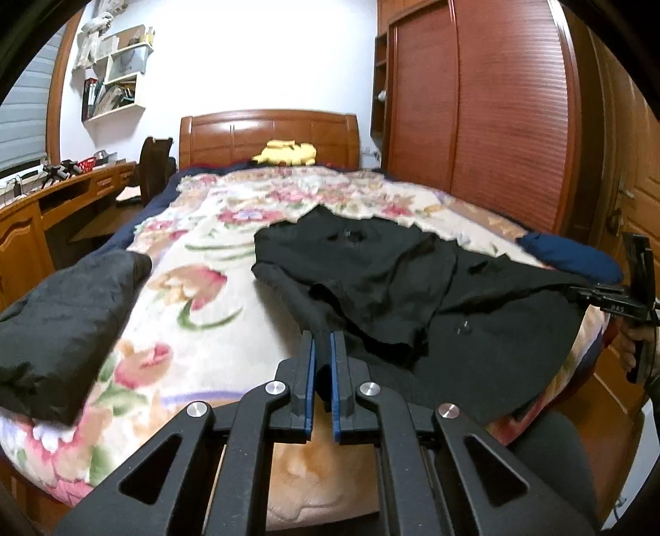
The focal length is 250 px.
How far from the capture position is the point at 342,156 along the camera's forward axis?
1.872m

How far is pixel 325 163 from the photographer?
65.97 inches

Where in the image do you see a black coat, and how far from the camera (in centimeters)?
(395, 280), 38.4 centimeters

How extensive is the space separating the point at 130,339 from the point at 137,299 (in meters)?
0.105

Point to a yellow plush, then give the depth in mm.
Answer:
[286, 152], 1572 mm

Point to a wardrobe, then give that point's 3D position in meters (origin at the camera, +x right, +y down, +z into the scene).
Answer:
(474, 111), at (0.725, -0.799, 0.870)

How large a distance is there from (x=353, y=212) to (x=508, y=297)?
596 millimetres

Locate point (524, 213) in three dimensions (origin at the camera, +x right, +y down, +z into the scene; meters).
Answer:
(0.816, -0.257, 0.772)

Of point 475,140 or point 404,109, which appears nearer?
point 475,140

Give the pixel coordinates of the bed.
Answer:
(198, 264)

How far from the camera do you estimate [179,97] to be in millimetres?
1326

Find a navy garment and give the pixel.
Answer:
[573, 257]

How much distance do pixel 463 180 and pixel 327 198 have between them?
2.339 ft

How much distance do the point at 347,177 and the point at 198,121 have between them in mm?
1190

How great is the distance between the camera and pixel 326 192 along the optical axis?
107.7 centimetres

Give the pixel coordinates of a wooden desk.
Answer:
[49,205]

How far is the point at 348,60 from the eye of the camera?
5.076 ft

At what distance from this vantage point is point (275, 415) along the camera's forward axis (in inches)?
2.70

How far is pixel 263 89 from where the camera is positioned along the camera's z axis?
1511 millimetres

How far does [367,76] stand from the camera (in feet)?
5.447

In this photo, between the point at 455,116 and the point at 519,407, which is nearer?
the point at 519,407

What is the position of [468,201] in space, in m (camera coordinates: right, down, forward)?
(0.714, -0.372, 1.066)

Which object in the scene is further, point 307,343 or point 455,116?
point 455,116
